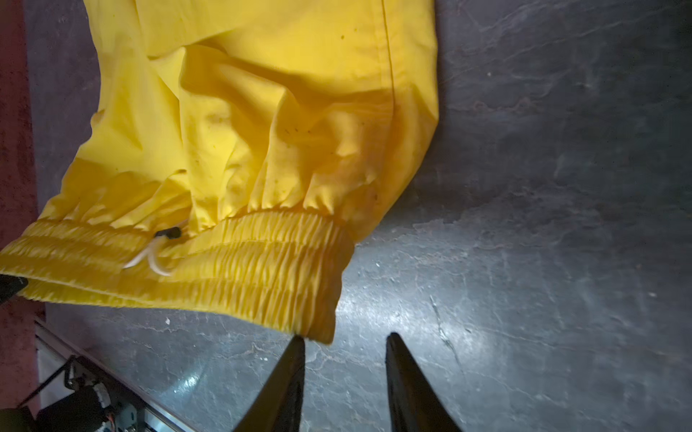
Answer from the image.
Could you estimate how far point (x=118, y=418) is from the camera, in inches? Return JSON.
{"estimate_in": 13.8}
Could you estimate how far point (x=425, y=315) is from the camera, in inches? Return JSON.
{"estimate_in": 6.7}
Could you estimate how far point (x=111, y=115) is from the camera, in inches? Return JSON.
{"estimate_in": 9.8}
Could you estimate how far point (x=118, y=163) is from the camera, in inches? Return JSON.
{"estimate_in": 10.0}
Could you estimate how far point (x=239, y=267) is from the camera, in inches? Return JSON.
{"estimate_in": 5.0}
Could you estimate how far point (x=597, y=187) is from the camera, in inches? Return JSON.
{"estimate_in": 5.1}
